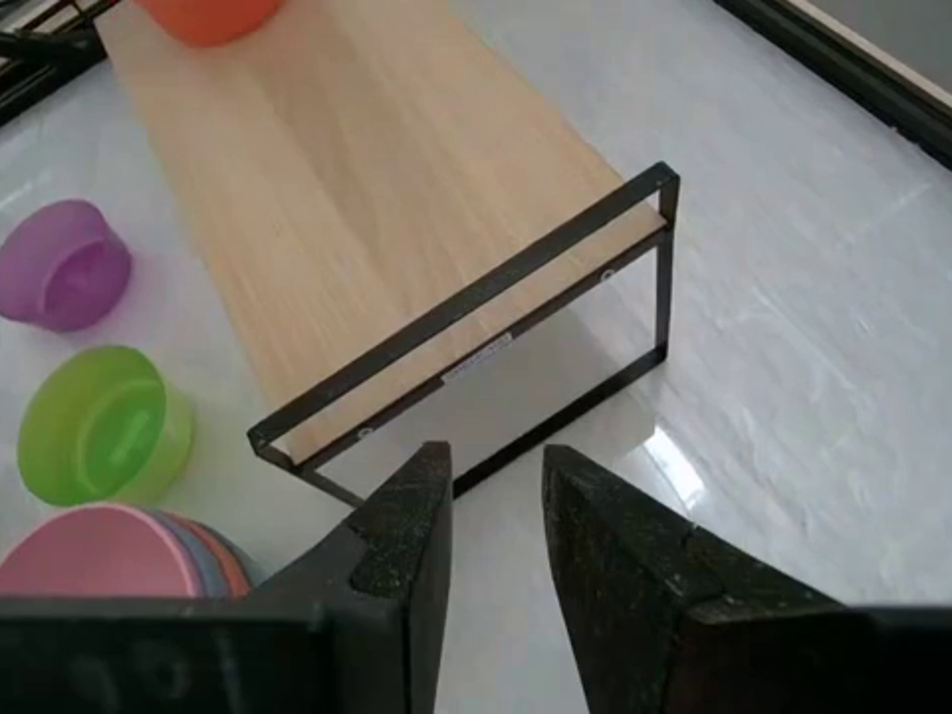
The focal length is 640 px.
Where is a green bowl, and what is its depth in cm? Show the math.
Location: (108, 419)
Edge pixels: (22, 426), (191, 426)
Size in pixels = 191 - 22 = 169 px
True size ≈ 12.7 cm
Distance from the camera = focal length × true size / size in pixels = 640 × 12.7 / 169 = 48.1 cm
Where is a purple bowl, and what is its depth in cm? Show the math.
Location: (64, 260)
Edge pixels: (12, 319), (106, 225)
Size in pixels = √((106 - 12)² + (319 - 225)²) = 133 px
True size ≈ 11.6 cm
Distance from the camera = focal length × true size / size in pixels = 640 × 11.6 / 133 = 55.8 cm
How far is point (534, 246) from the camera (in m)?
0.264
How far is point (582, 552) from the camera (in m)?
0.084
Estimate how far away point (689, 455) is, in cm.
38.4
